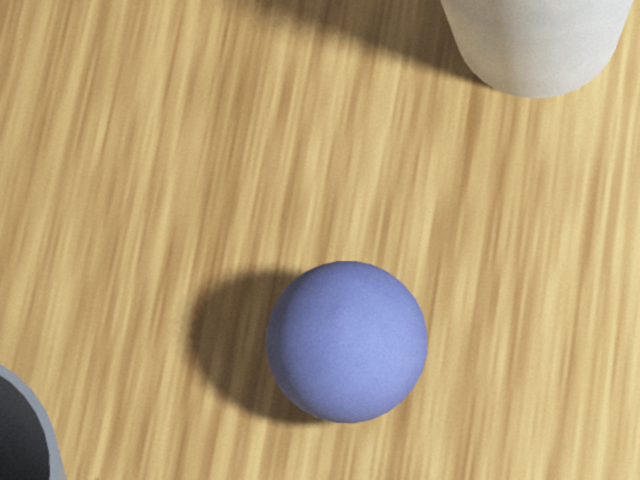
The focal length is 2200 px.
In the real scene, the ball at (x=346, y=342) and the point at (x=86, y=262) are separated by 12.8 centimeters, point to point.
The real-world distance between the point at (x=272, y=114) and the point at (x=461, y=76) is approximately 7.3 centimeters.
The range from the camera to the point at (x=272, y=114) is 84.0 centimeters.
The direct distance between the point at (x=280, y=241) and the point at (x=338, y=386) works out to 9.1 centimeters.
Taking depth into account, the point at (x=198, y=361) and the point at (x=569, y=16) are 18.4 centimeters apart.
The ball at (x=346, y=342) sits 74.1 centimeters from the camera.
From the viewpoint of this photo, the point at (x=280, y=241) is 81.8 centimeters away.
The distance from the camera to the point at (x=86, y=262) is 82.2 centimeters.
